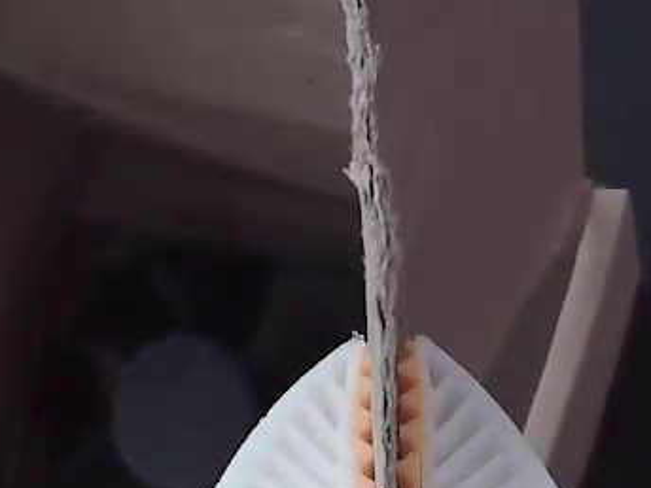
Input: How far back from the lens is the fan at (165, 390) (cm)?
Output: 26.5 centimeters.
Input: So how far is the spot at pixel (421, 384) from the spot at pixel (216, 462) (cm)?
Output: 13.4 centimeters.
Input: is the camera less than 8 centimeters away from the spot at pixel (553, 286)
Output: Nope.
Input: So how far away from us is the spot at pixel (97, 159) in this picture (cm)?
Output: 30.1 centimeters.
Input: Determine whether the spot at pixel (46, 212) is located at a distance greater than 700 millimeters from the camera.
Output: Nope.
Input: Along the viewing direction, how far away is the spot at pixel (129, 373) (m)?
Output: 0.270 meters.
